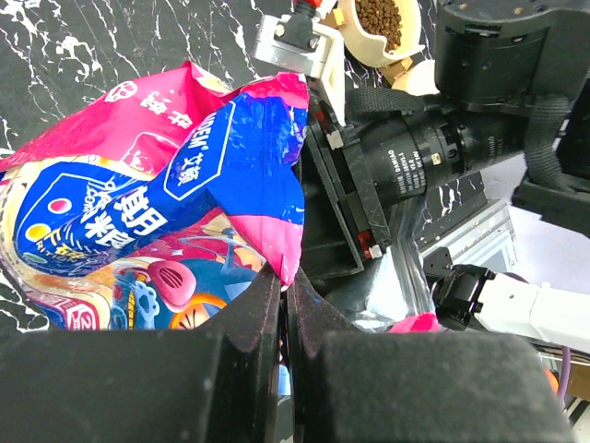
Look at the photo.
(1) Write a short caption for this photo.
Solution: Robot gripper beside a colourful snack bag
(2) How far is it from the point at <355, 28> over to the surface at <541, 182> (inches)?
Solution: Estimated: 14.8 inches.
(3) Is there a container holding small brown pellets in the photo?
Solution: Yes, near the top.
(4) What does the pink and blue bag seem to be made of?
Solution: It seems to be made of thin, shiny plastic film.
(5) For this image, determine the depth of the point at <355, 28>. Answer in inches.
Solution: Roughly 18.8 inches from the viewpoint.
